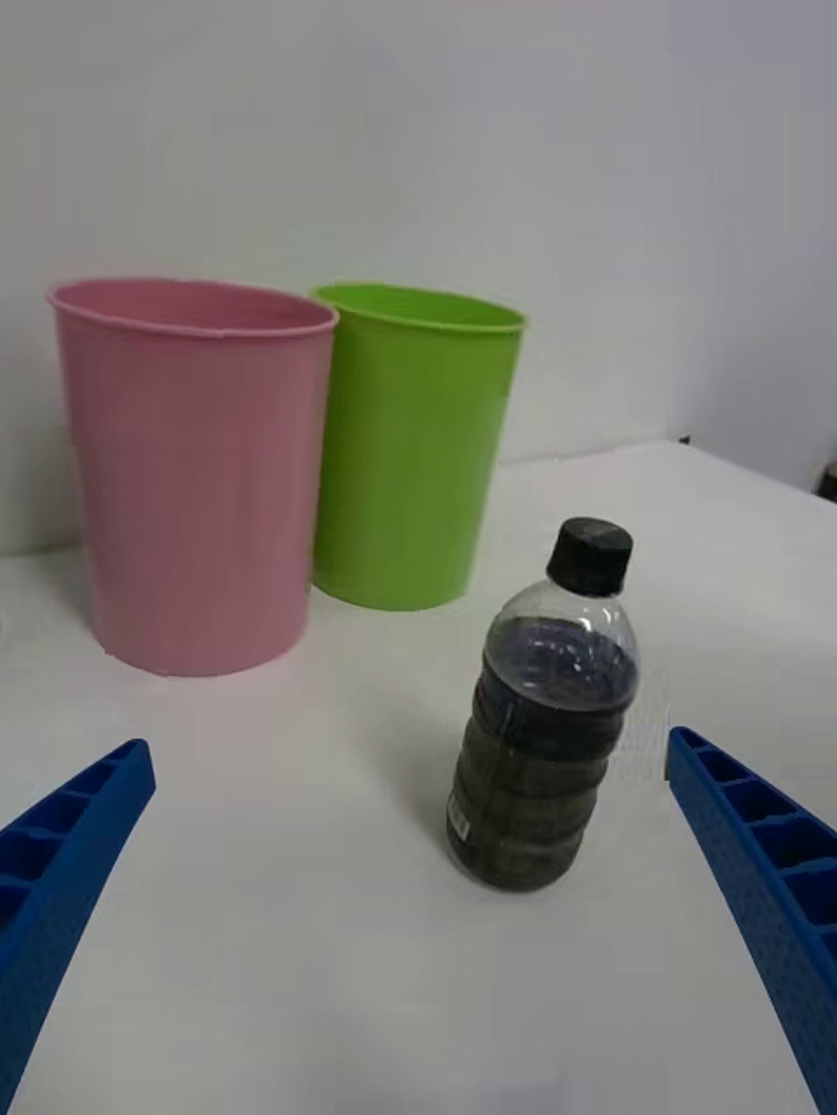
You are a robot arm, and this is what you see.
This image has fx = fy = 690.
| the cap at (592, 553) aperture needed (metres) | 0.030 |
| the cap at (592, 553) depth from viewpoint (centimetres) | 26.6 |
